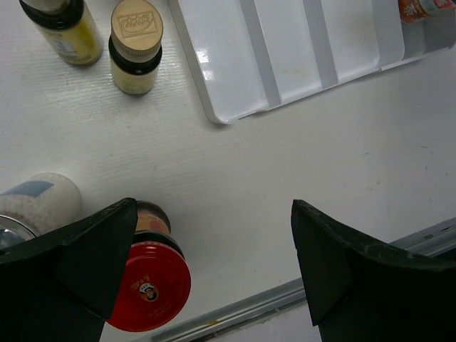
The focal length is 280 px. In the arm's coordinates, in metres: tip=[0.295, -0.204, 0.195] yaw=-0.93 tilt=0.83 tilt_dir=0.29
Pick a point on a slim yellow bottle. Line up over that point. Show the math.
Slim yellow bottle: at (65, 23)
Going straight down, the gripper lands at: (164, 171)
Offset right in the image ≈ -0.076 m
Offset up in the image ≈ 0.110 m
Image right, in the arm's axes = (cos(yaw), sin(yaw)) = (cos(-0.93), sin(-0.93)) = (0.598, -0.802)
Image up, in the arm's axes = (-sin(yaw), cos(yaw)) = (0.802, 0.598)
Move = offset right × image right + offset up × image up = -0.076 × (0.598, -0.802) + 0.110 × (0.802, 0.598) = (0.043, 0.127) m
Goal = tip + move = (0.295, -0.204) + (0.043, 0.127) = (0.338, -0.077) m
Length of the move = √(0.043² + 0.127²) = 0.134 m
Lined up to begin with (within 0.02 m)? 0.134 ≥ 0.02, so no
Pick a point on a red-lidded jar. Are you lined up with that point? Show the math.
Red-lidded jar: at (155, 285)
Going straight down, the gripper lands at: (164, 171)
Offset right in the image ≈ -0.026 m
Offset up in the image ≈ -0.067 m
Image right, in the arm's axes = (cos(yaw), sin(yaw)) = (cos(-0.93), sin(-0.93)) = (0.598, -0.802)
Image up, in the arm's axes = (-sin(yaw), cos(yaw)) = (0.802, 0.598)
Move = offset right × image right + offset up × image up = -0.026 × (0.598, -0.802) + (-0.067) × (0.802, 0.598) = (-0.069, -0.019) m
Goal = tip + move = (0.295, -0.204) + (-0.069, -0.019) = (0.226, -0.223) m
Length of the move = √((-0.069)² + (-0.019)²) = 0.072 m
Lined up (within 0.02 m)? 0.072 ≥ 0.02, so no
